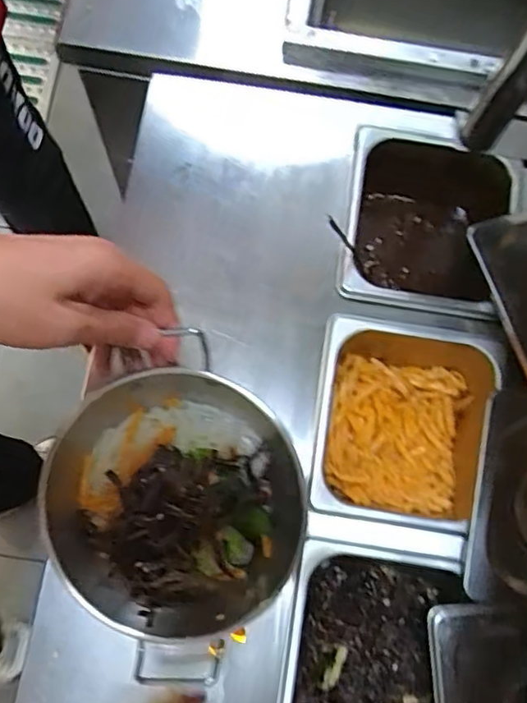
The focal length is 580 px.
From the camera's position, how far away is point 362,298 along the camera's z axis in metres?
0.525

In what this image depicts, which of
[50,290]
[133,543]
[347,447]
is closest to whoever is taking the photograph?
[50,290]

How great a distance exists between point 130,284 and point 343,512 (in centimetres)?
25.7

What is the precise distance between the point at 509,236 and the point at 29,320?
0.439 m

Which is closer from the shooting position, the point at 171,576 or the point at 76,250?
the point at 76,250

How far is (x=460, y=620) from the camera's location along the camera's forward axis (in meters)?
0.431

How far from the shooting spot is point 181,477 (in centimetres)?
40.4

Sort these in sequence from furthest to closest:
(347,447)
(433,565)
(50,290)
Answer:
(347,447)
(433,565)
(50,290)

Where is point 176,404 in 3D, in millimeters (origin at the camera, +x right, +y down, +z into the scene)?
(-69, 42, 450)

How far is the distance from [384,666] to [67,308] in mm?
399

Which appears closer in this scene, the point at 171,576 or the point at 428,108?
the point at 171,576

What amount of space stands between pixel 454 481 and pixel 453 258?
0.222m

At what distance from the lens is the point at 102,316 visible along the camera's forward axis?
1.175 feet

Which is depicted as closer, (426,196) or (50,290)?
(50,290)

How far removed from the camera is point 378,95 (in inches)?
23.54

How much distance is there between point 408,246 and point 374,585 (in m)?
0.337

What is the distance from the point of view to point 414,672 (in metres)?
0.480

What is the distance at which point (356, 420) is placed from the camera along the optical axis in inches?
20.54

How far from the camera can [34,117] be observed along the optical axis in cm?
94.1

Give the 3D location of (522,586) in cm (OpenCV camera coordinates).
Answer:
(20.3, 18.5, 44.7)

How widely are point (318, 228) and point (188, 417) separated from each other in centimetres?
20.7

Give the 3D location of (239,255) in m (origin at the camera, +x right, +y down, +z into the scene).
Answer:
(-0.022, -0.084, 0.526)

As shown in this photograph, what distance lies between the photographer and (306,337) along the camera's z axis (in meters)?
0.516
